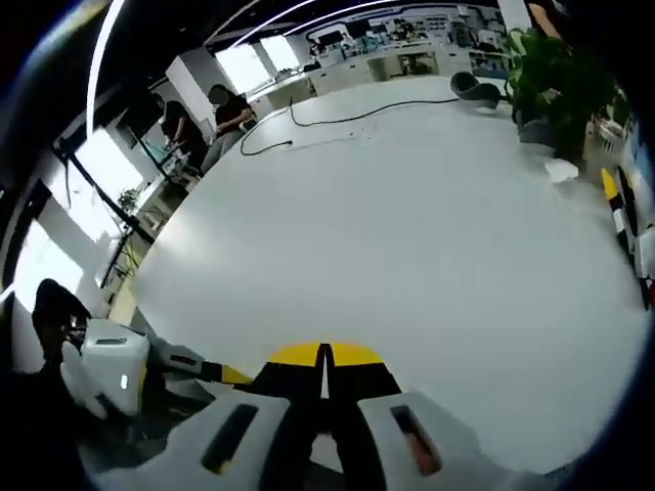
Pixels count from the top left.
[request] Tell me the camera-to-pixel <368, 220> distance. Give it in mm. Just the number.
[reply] 296
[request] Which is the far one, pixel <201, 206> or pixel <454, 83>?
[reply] pixel <201, 206>
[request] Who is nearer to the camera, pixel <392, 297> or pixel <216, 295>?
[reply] pixel <392, 297>
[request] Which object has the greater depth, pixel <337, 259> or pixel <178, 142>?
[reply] pixel <178, 142>
